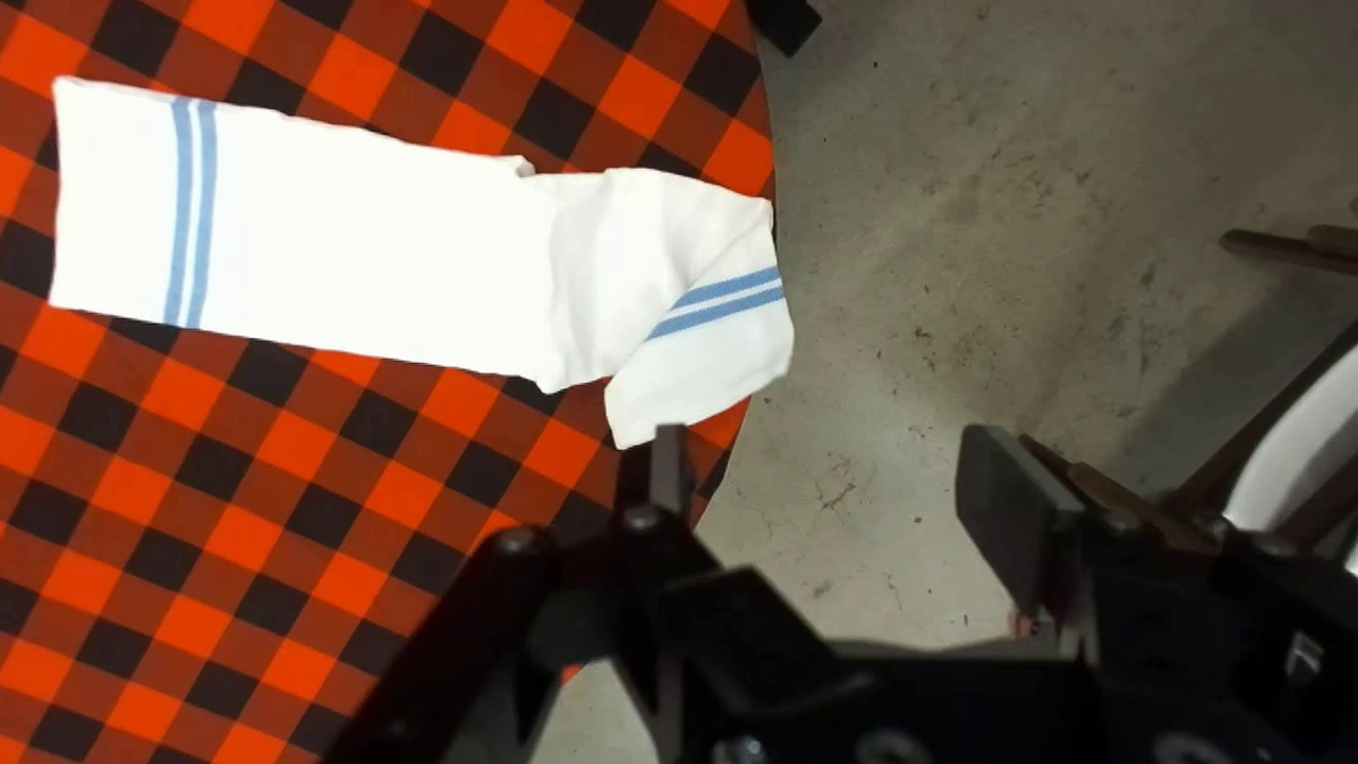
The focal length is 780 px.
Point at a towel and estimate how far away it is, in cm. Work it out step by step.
Position in the image: (371, 243)
Edges: (56, 216), (793, 333)
Size in the image = √((793 - 56)² + (333 - 216)²) = 746 px
Physical size ≈ 47.8 cm
Depth = focal length × physical size / size in the image = 780 × 47.8 / 746 = 50.0 cm
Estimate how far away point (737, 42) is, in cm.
51.0
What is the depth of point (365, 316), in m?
0.523
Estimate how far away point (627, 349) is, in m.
0.538
